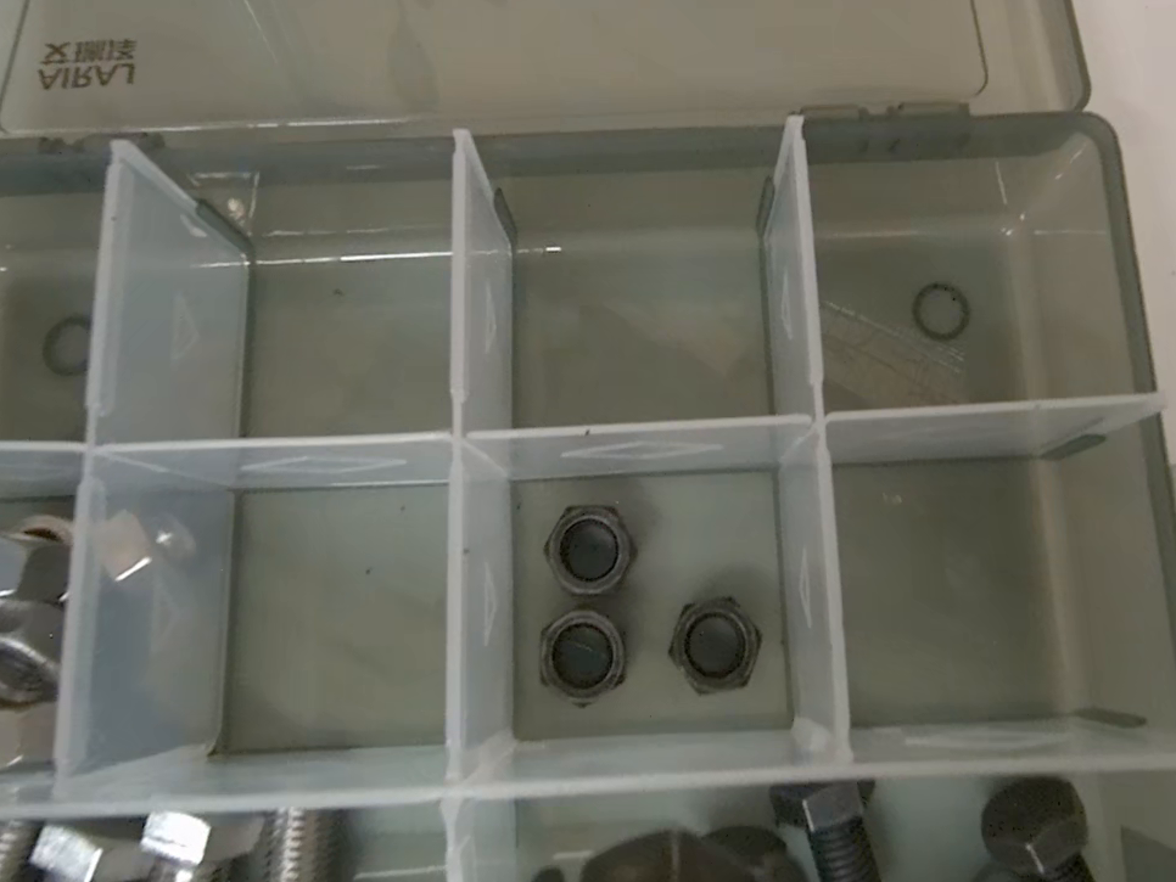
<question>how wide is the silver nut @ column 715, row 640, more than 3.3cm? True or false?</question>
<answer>false</answer>
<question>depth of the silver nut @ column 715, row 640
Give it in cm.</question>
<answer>The silver nut @ column 715, row 640 sits about 20.3cm away.</answer>
